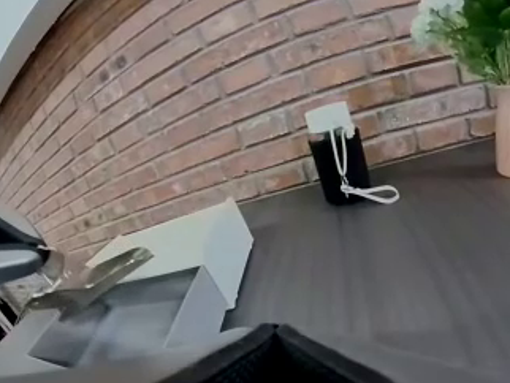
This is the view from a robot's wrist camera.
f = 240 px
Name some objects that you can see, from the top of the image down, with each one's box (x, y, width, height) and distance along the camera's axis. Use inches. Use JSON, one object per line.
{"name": "black pouch", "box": [309, 128, 62, 78], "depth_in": 13.5}
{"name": "white box", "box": [87, 198, 166, 112], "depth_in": 10.4}

